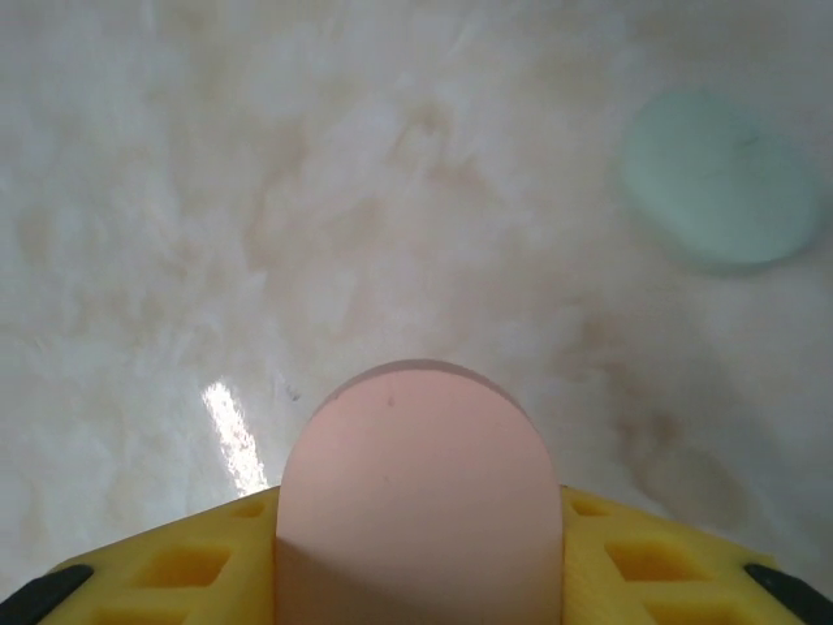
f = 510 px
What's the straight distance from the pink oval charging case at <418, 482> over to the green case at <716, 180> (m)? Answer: The segment joining the pink oval charging case at <418, 482> and the green case at <716, 180> has a length of 0.128 metres.
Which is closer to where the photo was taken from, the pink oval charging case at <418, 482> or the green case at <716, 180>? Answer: Between the pink oval charging case at <418, 482> and the green case at <716, 180>, the one more in the foreground is the pink oval charging case.
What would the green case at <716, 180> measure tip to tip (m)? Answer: Measured end to end, the green case at <716, 180> is approximately 0.058 metres.
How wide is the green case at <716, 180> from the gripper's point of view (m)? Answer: The green case at <716, 180> is approximately 0.038 metres in width.
